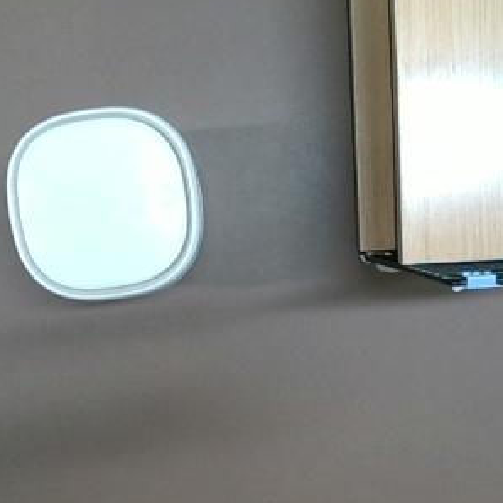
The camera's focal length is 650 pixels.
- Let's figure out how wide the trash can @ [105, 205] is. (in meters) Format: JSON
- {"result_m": 0.133}
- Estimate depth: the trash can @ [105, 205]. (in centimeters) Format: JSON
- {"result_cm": 44.5}
